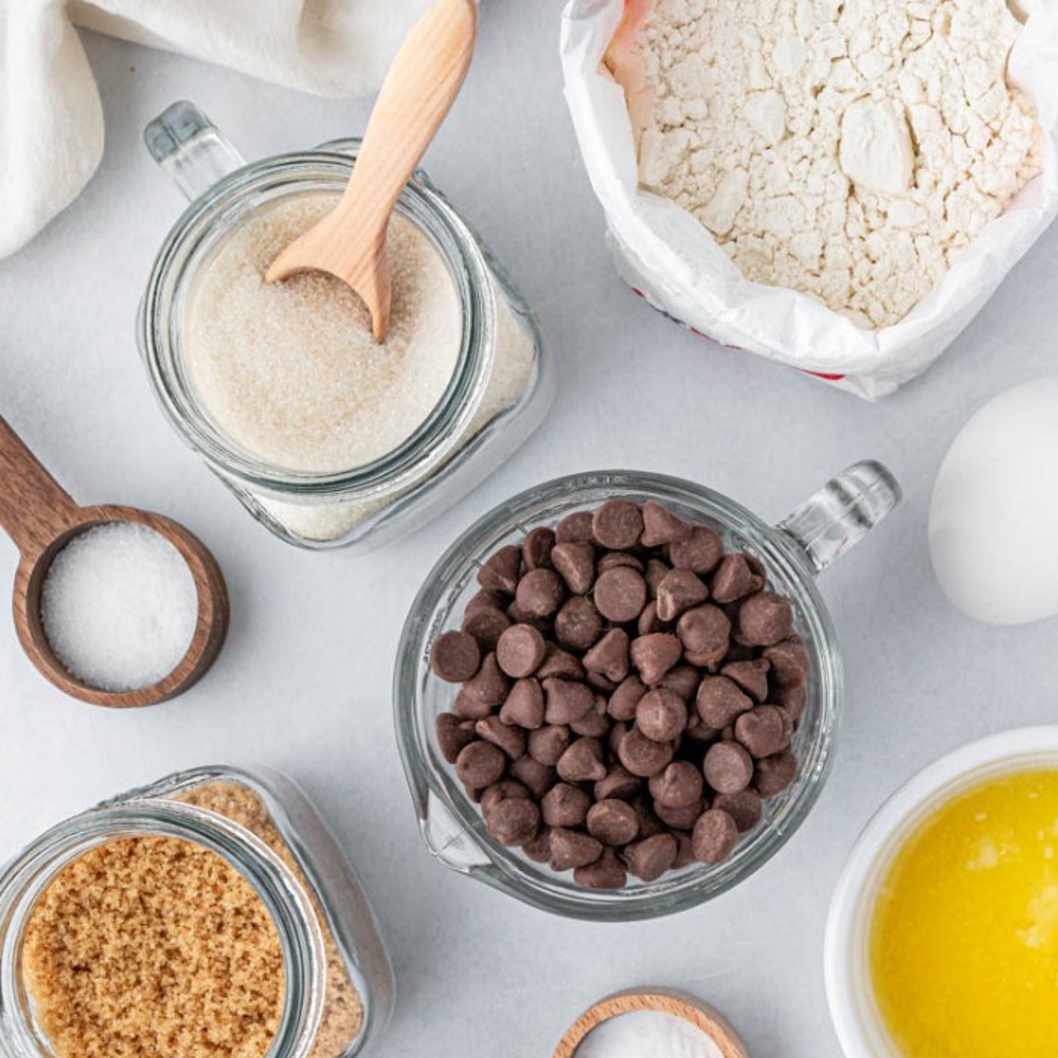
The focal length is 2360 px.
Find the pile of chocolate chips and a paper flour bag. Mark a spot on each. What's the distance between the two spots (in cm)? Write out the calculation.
Pile of chocolate chips: pixel (623, 692), depth ≈ 53.6 cm
Paper flour bag: pixel (686, 241), depth ≈ 55.6 cm
Offset in the image plane ≈ 10.7 cm
Depth offset = 55.6 − 53.6 = 2.0 cm
Distance = √(offset in the image plane² + depth offset²) = √(10.7² + 2.0²) = 10.9 cm
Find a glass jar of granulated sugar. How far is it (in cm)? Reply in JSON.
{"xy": [323, 354], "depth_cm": 54.9}
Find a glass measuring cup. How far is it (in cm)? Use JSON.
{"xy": [739, 529], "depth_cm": 55.1}
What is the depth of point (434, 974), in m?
0.620
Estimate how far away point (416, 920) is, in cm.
62.1
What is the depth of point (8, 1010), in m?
0.543
